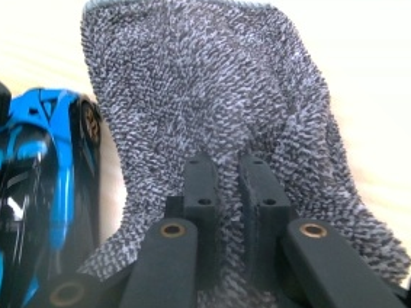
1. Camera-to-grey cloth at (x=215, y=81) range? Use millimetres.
118 millimetres.
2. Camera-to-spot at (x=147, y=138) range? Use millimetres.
119 millimetres.
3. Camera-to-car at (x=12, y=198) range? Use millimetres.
115 millimetres.
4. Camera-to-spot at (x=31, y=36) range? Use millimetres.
223 millimetres.
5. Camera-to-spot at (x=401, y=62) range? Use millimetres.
172 millimetres.
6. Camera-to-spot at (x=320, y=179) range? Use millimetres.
101 millimetres.
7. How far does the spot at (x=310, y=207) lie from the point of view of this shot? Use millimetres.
97 millimetres.
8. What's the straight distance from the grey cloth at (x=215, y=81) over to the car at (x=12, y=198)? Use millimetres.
88 millimetres.
